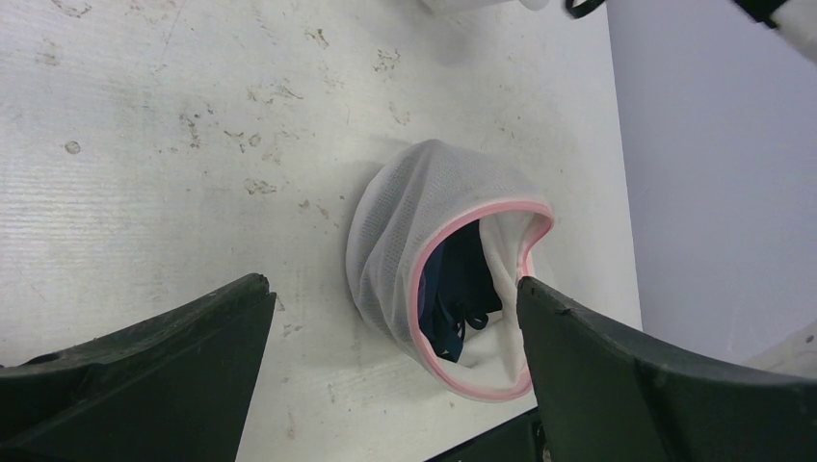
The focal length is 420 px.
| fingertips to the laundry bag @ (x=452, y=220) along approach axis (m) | 0.058 |
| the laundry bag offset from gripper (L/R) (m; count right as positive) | 0.028 |
